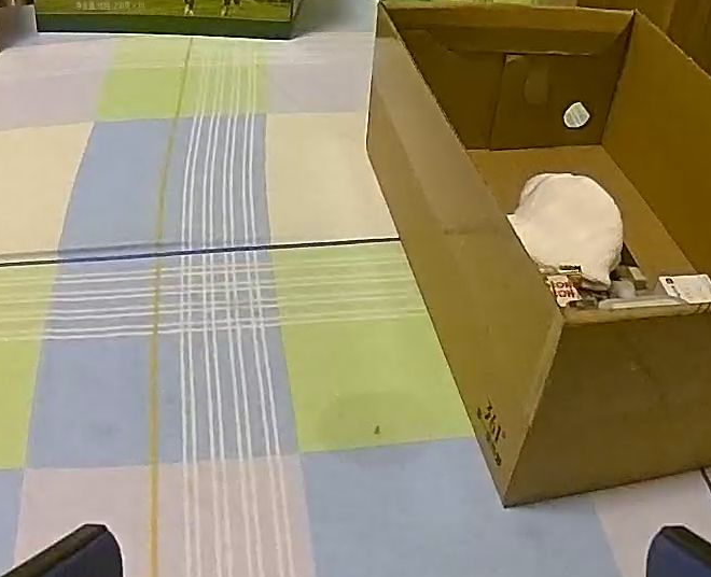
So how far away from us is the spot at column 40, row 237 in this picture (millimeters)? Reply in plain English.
Along the camera's viewing axis, the spot at column 40, row 237 is 534mm out.
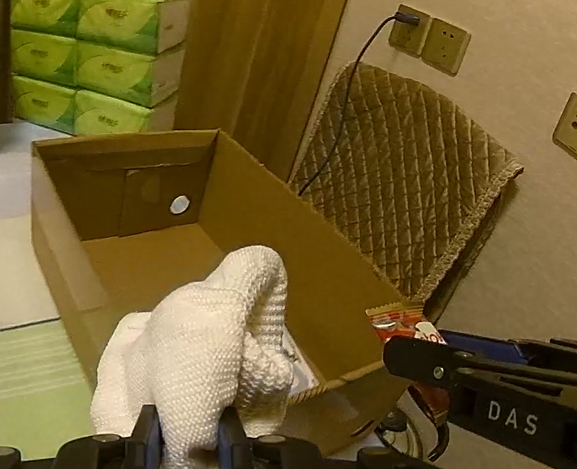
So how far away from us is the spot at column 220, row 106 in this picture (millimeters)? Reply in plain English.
Along the camera's viewing axis, the spot at column 220, row 106 is 945mm out.
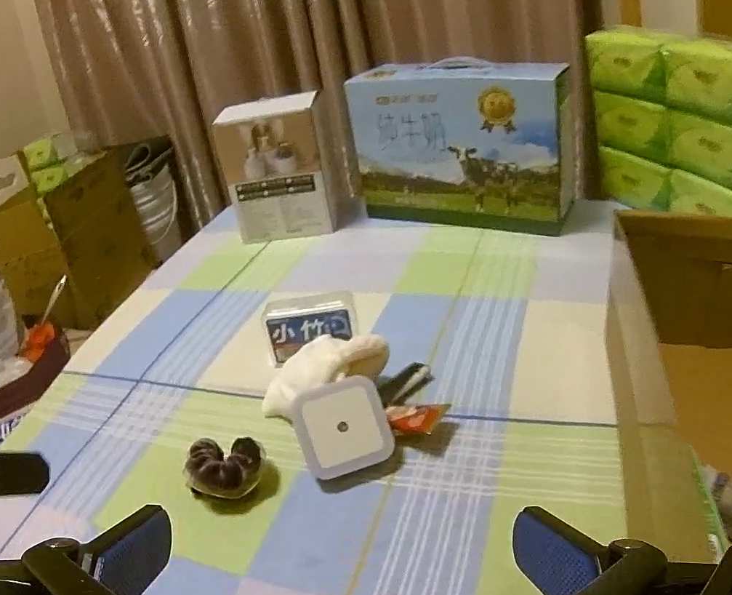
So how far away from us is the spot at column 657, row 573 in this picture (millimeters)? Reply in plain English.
Along the camera's viewing axis, the spot at column 657, row 573 is 72mm out.
